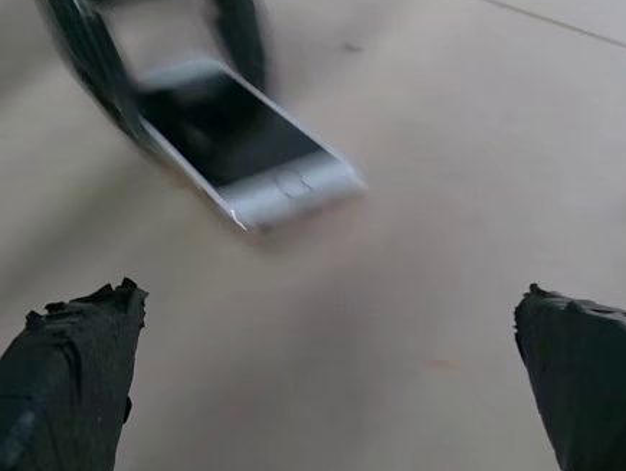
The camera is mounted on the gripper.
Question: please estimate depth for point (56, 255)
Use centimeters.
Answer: 19.7 centimeters

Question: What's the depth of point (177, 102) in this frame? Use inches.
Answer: 9.2 inches

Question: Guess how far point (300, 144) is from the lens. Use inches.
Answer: 8.8 inches

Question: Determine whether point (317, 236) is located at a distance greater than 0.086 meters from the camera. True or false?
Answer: true

